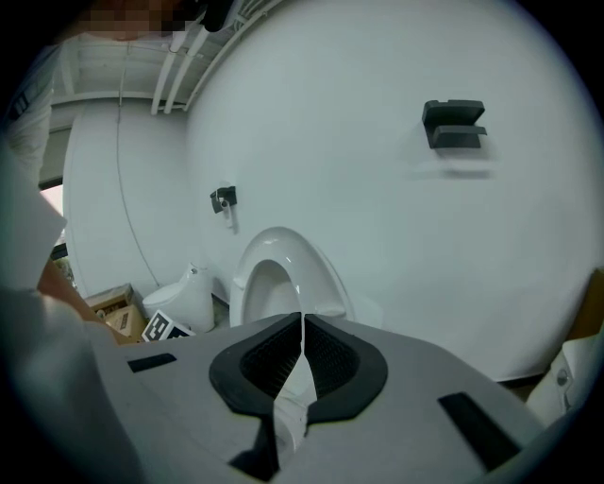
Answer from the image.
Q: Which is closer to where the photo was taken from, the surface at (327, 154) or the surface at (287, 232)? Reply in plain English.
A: That's the surface at (287, 232).
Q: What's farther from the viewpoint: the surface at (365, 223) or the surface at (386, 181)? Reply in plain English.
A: The surface at (365, 223), it's more distant.
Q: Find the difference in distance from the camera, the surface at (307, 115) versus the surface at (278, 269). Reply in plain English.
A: Around 16.6 cm deeper.
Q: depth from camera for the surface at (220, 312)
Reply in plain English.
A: I'd say 133.4 cm.
